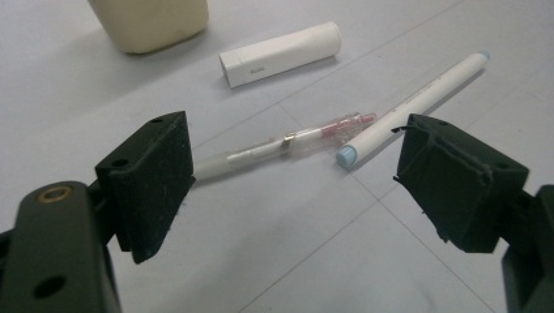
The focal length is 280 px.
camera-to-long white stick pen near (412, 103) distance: 7 inches
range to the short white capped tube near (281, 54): 8 inches
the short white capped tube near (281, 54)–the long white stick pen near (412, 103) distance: 4 inches
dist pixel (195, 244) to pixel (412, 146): 4 inches
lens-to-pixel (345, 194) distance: 6 inches
